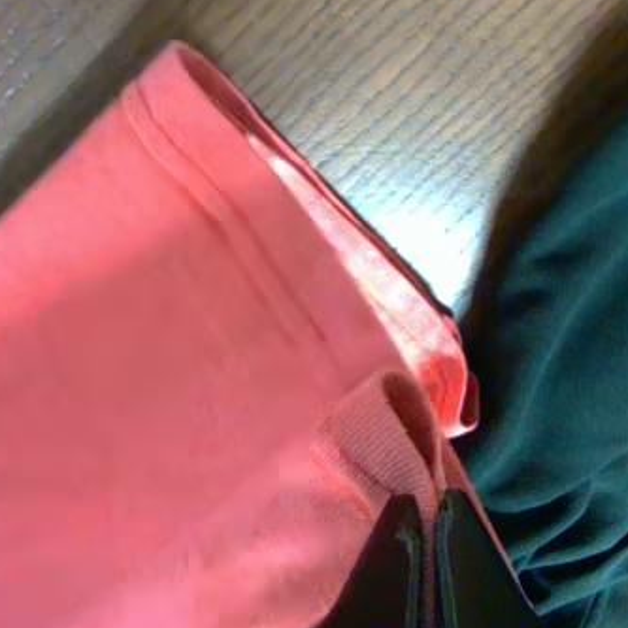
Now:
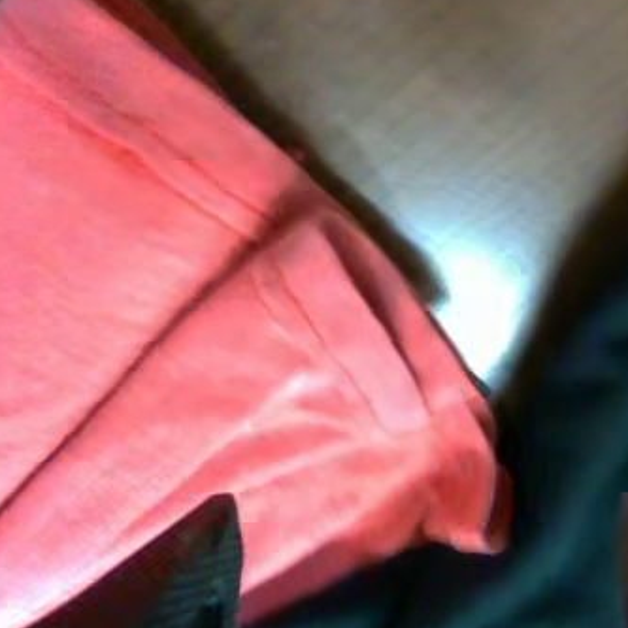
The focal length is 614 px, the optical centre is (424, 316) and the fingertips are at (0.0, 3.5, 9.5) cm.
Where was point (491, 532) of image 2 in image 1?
[466, 417]
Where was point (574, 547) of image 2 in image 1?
[528, 427]
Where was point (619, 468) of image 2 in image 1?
[557, 359]
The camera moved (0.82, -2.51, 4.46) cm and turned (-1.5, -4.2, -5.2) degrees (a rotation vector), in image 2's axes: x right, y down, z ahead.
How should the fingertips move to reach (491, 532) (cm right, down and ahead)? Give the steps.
Match in image 1: (466, 417)
Lens distortion: small
Corrected for the turn = (466, 417) rotated by (1.5, 4.2, 5.2) degrees = (503, 407)
Shift in y = 407 - 532 = -125 px
Pixels from centre = 407 - 316 = 91 px
Depth = (focal length * move down - pixels from centre * move ahead) / shift = (614 * (-2.51) - 91 * 4.46) / (-125) = (-1541.14 - 405.86) / (-125) = -1947 / (-125) = 15.6 cm
Right of the camera = (x - centre x) * depth / focal length = (491 - 424) * 15.6 / 614 = 1.7 cm
Down from the camera = (y - centre y) * depth / focal length = (532 - 316) * 15.6 / 614 = 5.5 cm
Offset = (right, down, depth) - fingertips = (1.7, 5.5, 15.6) - (0.0, 3.5, 9.5) = (1.7, 2.0, 6.1) cm
Between the fingers? no
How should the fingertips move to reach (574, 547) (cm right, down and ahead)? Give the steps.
Match in image 1: (528, 427)
Lens distortion: small
Corrected for the turn = (528, 427) rotated by (1.5, 4.2, 5.2) degrees = (564, 423)
Shift in y = 423 - 547 = -124 px
Pixels from centre = 423 - 316 = 107 px
Depth = (focal length * move down - pixels from centre * move ahead) / shift = (614 * (-2.51) - 107 * 4.46) / (-124) = (-1541.14 - 477.22) / (-124) = -2018.36 / (-124) = 16.3 cm
Right of the camera = (x - centre x) * depth / focal length = (574 - 424) * 16.3 / 614 = 4.0 cm
Down from the camera = (y - centre y) * depth / focal length = (547 - 316) * 16.3 / 614 = 6.1 cm
Offset = (right, down, depth) - fingertips = (4.0, 6.1, 16.3) - (0.0, 3.5, 9.5) = (4.0, 2.6, 6.8) cm
Between the fingers? no
